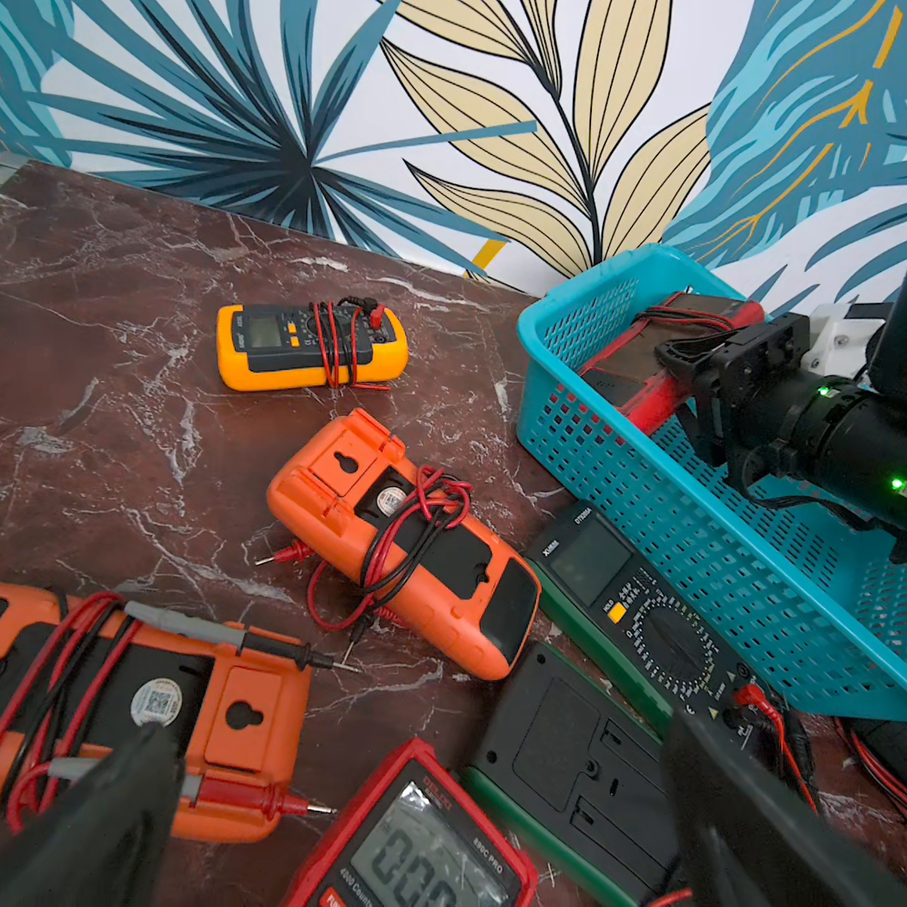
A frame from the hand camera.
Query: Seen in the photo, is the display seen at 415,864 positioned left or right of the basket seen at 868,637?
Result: left
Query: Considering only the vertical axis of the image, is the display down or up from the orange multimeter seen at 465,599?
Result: down
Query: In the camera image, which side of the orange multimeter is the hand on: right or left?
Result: left
